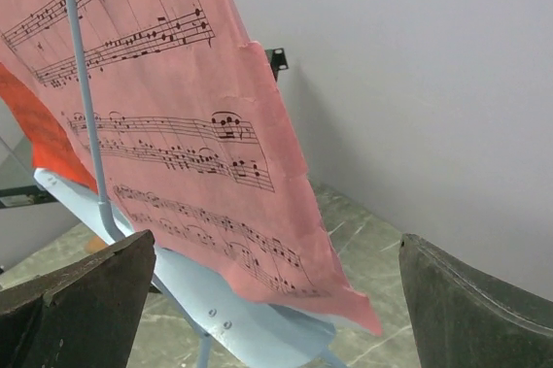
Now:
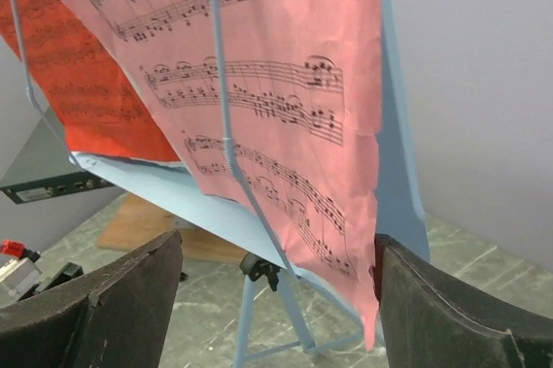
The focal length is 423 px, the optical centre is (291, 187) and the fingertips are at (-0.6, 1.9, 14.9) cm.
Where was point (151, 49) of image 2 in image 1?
[67, 96]
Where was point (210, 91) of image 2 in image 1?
[121, 145]
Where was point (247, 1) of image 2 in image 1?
[131, 60]
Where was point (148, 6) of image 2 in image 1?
[55, 55]
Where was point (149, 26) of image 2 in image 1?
[60, 75]
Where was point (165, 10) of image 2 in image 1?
[69, 61]
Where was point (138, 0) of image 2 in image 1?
[45, 48]
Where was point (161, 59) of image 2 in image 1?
[77, 107]
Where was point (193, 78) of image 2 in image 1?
[105, 129]
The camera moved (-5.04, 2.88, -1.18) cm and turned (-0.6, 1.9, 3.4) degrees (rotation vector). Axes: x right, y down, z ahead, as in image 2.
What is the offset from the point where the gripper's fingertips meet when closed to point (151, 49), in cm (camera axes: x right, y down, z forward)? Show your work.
Same point in image 1: (67, 96)
Lens distortion: small
With the camera's turn undone = (67, 96) rotated by (0.6, -1.9, -3.4) degrees = (43, 104)
Disparity in x = 43 − 151 = -108 px
Pixels from centre = 43 − 291 = -248 px
Depth = (focal length × move right − pixels from centre × move ahead) / disparity = (423 × (-5.04) − (-248) × (-1.18)) / (-108) = (-2131.92 − 292.64) / (-108) = -2424.56 / (-108) = 22.4 cm
Right of the camera = (x − centre x) × depth / focal length = (151 − 291) × 22.4 / 423 = -7.4 cm
Down from the camera = (y − centre y) × depth / focal length = (49 − 187) × 22.4 / 423 = -7.3 cm
From the fingertips = (right, down, depth) − fingertips = (-7.4, -7.3, 22.4) − (-0.6, 1.9, 14.9) = (-6.8, -9.2, 7.5) cm
Between the fingers? no
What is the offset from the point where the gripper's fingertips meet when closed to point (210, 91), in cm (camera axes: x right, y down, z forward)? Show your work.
Same point in image 1: (121, 145)
Lens distortion: small
With the camera's turn undone = (121, 145) rotated by (0.6, -1.9, -3.4) degrees = (102, 151)
Disparity in x = 102 − 210 = -108 px
Pixels from centre = 102 − 291 = -189 px
Depth = (focal length × move right − pixels from centre × move ahead) / disparity = (423 × (-5.04) − (-189) × (-1.18)) / (-108) = (-2131.92 − 223.02) / (-108) = -2354.94 / (-108) = 21.8 cm
Right of the camera = (x − centre x) × depth / focal length = (210 − 291) × 21.8 / 423 = -4.2 cm
Down from the camera = (y − centre y) × depth / focal length = (91 − 187) × 21.8 / 423 = -4.9 cm
From the fingertips = (right, down, depth) − fingertips = (-4.2, -4.9, 21.8) − (-0.6, 1.9, 14.9) = (-3.6, -6.8, 6.9) cm
Between the fingers? no
